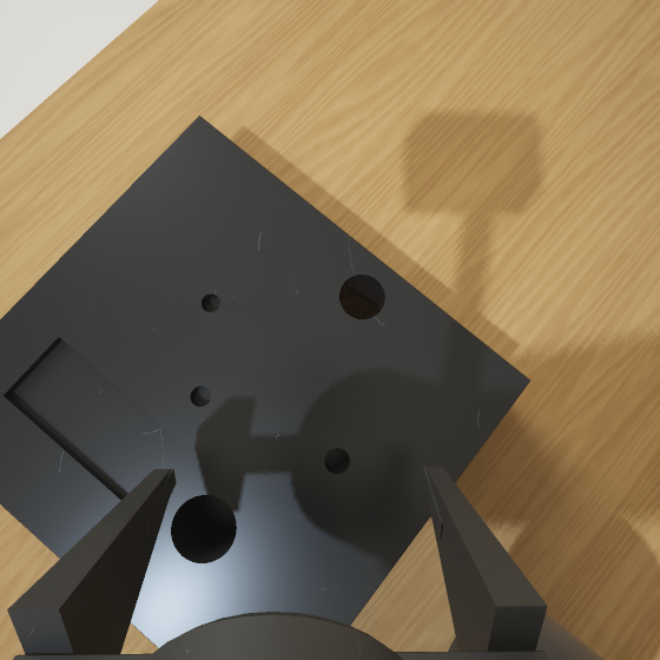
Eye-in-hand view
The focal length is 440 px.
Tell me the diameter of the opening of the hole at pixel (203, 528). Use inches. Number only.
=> 1.0
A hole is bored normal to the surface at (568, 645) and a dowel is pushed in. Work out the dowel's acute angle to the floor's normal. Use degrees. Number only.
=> 87
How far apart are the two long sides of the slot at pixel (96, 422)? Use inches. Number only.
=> 1.2
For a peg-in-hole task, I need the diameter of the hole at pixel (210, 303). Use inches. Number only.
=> 0.3
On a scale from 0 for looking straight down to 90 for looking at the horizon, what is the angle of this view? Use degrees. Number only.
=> 9
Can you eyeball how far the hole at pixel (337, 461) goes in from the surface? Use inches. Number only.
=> 0.6
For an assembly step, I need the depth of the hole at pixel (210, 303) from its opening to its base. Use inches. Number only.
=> 0.3
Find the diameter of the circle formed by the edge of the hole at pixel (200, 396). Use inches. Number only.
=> 0.3
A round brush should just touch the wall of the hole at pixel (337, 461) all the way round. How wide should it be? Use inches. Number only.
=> 0.4
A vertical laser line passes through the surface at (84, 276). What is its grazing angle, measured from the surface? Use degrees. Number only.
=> 90
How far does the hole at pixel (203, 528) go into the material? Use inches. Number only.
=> 1.3
